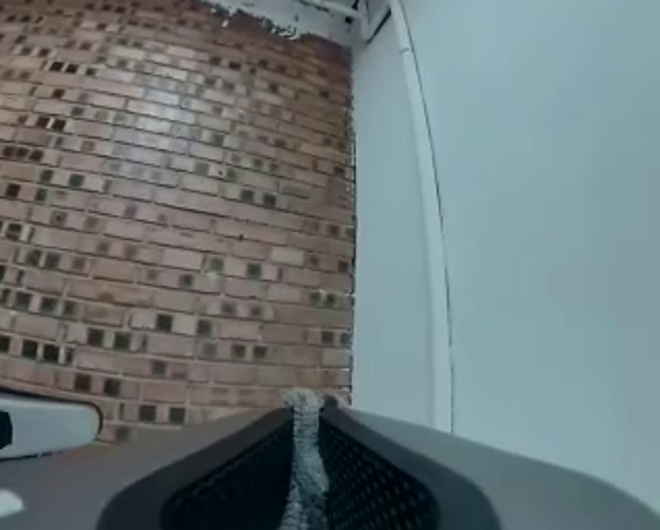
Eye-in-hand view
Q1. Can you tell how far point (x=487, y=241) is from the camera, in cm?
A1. 55.8 centimetres from the camera.

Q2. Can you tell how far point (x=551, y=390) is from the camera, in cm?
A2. 39.9 centimetres from the camera.

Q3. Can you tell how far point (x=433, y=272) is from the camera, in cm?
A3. 64.9 centimetres from the camera.

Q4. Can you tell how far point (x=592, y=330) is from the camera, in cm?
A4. 36.2 centimetres from the camera.

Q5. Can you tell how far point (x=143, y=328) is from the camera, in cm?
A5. 71.1 centimetres from the camera.

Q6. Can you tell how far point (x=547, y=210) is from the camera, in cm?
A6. 45.1 centimetres from the camera.

